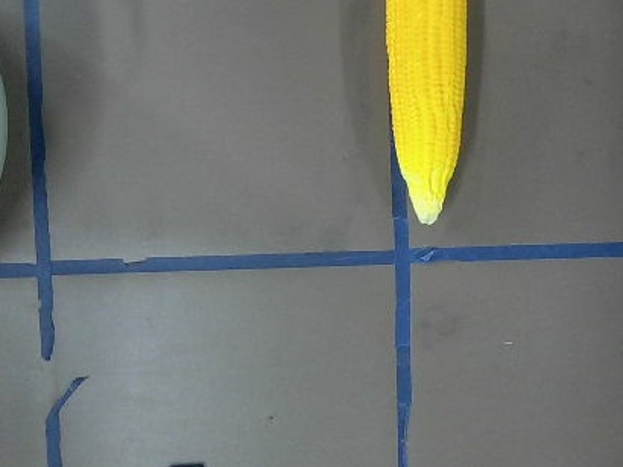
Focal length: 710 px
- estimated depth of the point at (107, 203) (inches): 19
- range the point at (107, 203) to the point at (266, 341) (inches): 6
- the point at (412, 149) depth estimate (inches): 17
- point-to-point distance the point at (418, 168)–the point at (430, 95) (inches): 2
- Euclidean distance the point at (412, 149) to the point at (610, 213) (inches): 6
